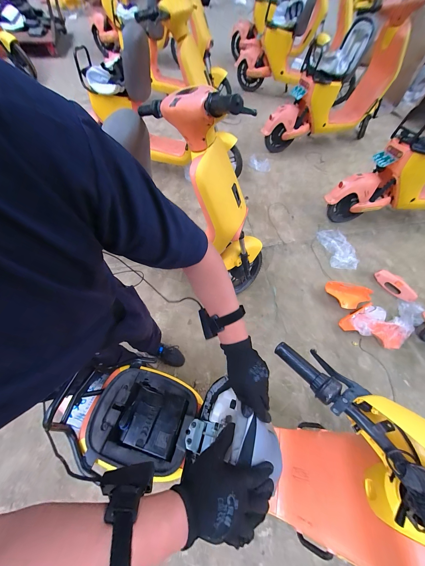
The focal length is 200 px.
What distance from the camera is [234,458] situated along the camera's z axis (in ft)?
1.10

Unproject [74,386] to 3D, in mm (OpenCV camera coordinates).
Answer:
(-416, 312, 603)

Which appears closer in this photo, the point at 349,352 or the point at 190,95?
the point at 190,95

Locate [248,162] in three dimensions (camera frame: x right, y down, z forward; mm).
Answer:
(398, -1335, 2197)

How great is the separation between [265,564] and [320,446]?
722mm

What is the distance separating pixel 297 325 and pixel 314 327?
4.14 inches

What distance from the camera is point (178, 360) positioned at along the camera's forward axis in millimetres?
1271

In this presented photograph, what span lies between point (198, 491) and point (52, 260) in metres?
0.35

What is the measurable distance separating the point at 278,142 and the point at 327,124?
1.720 feet

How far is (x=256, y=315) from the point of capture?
1420 millimetres

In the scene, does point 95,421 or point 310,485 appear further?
point 310,485

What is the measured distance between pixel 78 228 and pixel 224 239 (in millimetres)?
778

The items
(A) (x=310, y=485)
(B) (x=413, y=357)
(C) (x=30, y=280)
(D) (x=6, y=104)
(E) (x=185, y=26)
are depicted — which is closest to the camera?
(D) (x=6, y=104)

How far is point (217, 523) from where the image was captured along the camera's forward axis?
0.27 m

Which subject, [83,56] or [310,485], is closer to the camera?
[310,485]

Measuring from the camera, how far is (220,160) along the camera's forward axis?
0.78 m

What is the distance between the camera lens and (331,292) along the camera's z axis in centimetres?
146.2

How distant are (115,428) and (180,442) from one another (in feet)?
0.67

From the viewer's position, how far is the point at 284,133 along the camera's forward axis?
200.0 cm

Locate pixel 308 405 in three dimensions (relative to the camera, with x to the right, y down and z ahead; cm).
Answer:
(60.0, 76.7, 125.0)

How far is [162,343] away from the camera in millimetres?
1287

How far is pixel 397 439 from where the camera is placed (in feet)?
1.12

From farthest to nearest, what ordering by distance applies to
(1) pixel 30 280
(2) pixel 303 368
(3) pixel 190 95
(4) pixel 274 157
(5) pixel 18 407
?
(4) pixel 274 157 → (3) pixel 190 95 → (2) pixel 303 368 → (5) pixel 18 407 → (1) pixel 30 280
